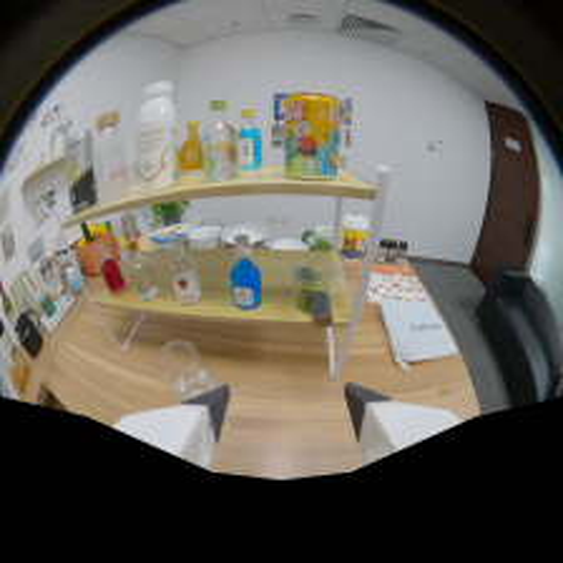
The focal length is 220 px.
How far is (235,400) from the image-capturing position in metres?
0.338

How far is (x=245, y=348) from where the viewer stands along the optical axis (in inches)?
17.16

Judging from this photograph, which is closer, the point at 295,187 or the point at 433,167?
the point at 295,187

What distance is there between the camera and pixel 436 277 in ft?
6.349

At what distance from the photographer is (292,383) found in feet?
1.212

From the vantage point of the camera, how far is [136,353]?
0.403m

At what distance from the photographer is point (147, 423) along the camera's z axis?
0.063 meters

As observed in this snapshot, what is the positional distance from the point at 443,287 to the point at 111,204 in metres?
2.456

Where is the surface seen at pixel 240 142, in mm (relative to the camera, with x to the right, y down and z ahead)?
(-58, -198, 258)

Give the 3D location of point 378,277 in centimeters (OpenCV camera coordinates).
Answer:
(30.2, -1.7, 64.1)

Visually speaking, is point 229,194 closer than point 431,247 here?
Yes

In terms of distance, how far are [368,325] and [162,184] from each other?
0.487 m

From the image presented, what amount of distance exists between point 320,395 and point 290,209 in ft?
6.222

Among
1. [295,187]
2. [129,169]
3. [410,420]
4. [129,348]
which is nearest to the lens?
[410,420]

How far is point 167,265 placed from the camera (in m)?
0.405

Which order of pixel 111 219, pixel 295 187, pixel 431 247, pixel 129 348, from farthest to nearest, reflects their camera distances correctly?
pixel 431 247 → pixel 111 219 → pixel 129 348 → pixel 295 187

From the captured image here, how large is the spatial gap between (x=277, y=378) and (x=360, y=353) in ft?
0.584

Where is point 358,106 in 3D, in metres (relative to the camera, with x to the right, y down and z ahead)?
(0.672, -1.551, 1.353)

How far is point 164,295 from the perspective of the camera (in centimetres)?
32.4

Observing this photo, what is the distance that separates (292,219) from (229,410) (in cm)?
195.2

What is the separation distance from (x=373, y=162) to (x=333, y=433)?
2.069m

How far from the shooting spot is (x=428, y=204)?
71.21 inches

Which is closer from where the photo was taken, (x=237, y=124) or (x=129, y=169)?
(x=129, y=169)
